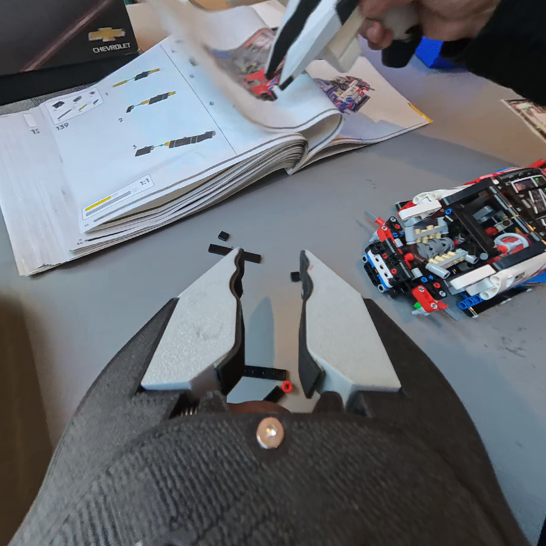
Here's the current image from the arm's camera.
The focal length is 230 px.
Input: The point at x=332, y=373 is how far from the camera? No need to be exact.
Output: about 7 centimetres
Input: Give me the direct distance from the point at x=99, y=241 to the point at x=122, y=468. No need to be exact.
Output: about 19 centimetres
Input: What's the distance to the point at x=392, y=501 from the camera position? No need to be exact.
Output: about 4 centimetres
Input: How far back from the lens is the point at x=122, y=468? No need to be exact.
Output: about 4 centimetres
Input: Distance from camera: which is greater, the point at x=478, y=275 or the point at x=40, y=366?
Output: the point at x=478, y=275
